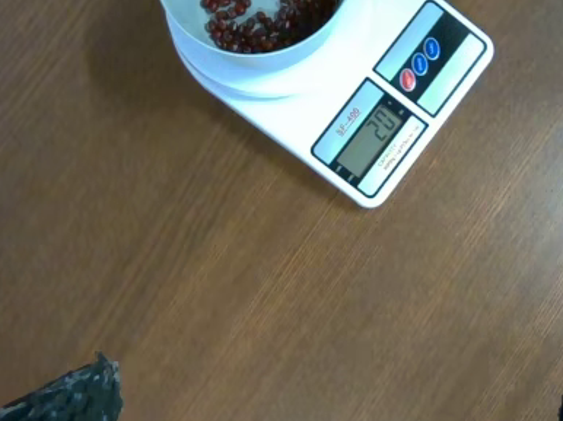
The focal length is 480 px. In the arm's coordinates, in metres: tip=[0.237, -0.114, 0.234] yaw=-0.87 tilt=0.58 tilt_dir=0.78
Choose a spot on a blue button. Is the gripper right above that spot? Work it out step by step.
Blue button: pixel (432, 50)
Where the gripper would land: (363, 316)
Error right in the picture ~ 0.048 m
Error up in the picture ~ 0.190 m
Picture right, in the arm's axes = (cos(yaw), sin(yaw)) = (cos(-0.87), sin(-0.87)) = (0.645, -0.764)
Picture up, in the arm's axes = (-sin(yaw), cos(yaw)) = (0.764, 0.645)
Move = error right * picture right + error up * picture up = 0.048 * (0.645, -0.764) + 0.190 * (0.764, 0.645) = (0.176, 0.086) m
Goal = tip + move = (0.237, -0.114) + (0.176, 0.086) = (0.413, -0.028) m
Distance to move = sqrt(0.176**2 + 0.086**2) = 0.196 m
Lined up (within 0.02 m)? 0.196 >= 0.02, so no
